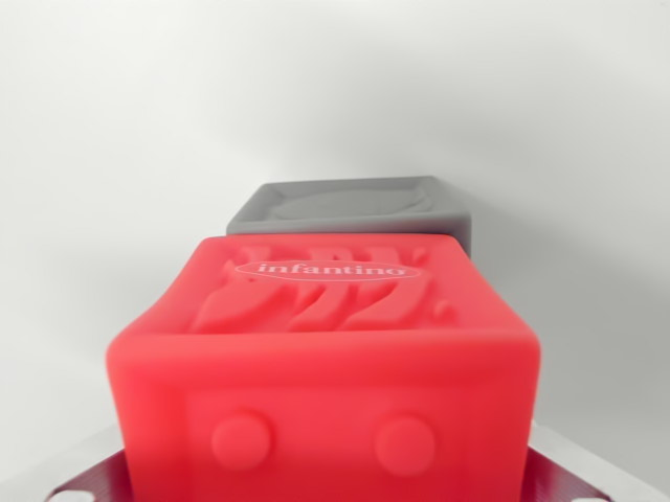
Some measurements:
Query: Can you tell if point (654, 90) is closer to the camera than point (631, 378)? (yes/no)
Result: Yes
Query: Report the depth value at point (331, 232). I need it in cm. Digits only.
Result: 11
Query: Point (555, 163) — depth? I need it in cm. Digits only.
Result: 16
